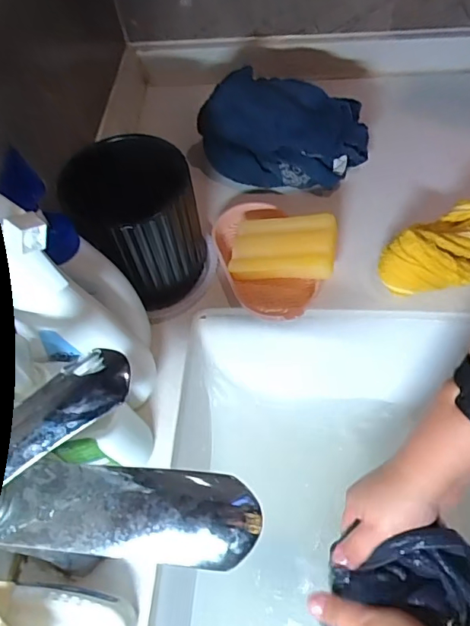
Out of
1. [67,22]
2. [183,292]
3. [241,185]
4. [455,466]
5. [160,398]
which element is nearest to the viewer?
[455,466]

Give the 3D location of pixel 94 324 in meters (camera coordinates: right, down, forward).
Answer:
(-0.100, 0.008, 0.357)

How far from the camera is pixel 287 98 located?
533 millimetres

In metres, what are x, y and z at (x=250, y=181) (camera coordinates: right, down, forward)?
(0.018, -0.153, 0.583)

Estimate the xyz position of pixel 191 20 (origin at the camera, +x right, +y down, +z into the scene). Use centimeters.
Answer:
(-5.6, -37.6, 64.3)

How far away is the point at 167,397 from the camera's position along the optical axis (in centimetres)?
46.5

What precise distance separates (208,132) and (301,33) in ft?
0.717

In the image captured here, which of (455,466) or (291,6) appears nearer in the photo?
(455,466)

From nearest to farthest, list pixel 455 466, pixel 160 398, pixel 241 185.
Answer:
pixel 455 466 → pixel 160 398 → pixel 241 185

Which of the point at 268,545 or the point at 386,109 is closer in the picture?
the point at 268,545

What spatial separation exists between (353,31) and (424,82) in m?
0.120

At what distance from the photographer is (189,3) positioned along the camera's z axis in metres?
0.629

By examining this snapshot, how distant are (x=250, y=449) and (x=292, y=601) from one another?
143mm

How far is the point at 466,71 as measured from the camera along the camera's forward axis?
26.17 inches

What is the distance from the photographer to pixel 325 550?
47.3cm

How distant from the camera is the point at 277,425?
0.545 metres

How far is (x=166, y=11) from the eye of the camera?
0.643 meters

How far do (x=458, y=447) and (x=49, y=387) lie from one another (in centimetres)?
28.7

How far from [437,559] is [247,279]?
0.298 m

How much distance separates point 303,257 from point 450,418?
19.9cm

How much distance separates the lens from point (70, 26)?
0.661 metres

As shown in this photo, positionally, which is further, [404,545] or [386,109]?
[386,109]

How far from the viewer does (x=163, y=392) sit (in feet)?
1.524
